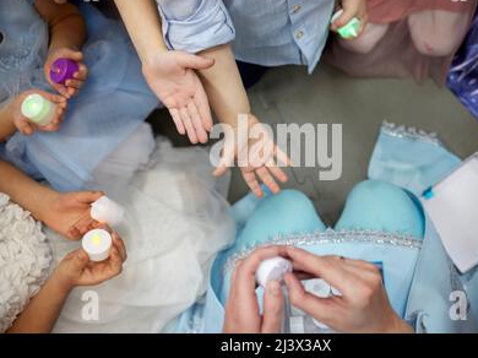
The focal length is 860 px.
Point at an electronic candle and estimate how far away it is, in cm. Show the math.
Pixel: (272, 270)
Opposite edges: (256, 278), (289, 262)
Apparent size = √((289 − 256)² + (278 − 262)²) = 37 px
True size ≈ 4.1 cm
Depth = focal length × true size ÷ apparent size = 860 × 4.1 ÷ 37 = 95.3 cm
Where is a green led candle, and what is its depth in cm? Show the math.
Pixel: (38, 109)
Opposite edges: (25, 99), (52, 118)
Apparent size = √((52 − 25)² + (118 − 99)²) = 33 px
True size ≈ 4.1 cm
Depth = focal length × true size ÷ apparent size = 860 × 4.1 ÷ 33 = 106.8 cm
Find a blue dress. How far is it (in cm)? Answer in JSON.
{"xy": [378, 240], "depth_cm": 114.7}
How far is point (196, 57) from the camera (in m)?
1.04
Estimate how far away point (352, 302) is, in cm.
92.7
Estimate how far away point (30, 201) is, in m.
1.09
